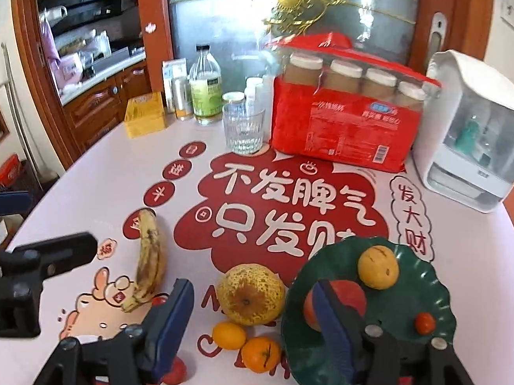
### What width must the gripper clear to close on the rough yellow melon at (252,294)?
I'd estimate 7.0 cm.

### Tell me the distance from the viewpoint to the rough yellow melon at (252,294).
Estimated at 22.6 cm.

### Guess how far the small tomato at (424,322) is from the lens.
Its depth is about 21.8 cm.

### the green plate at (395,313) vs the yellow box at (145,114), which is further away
The farther one is the yellow box.

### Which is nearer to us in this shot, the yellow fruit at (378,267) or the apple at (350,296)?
The apple is the nearer one.

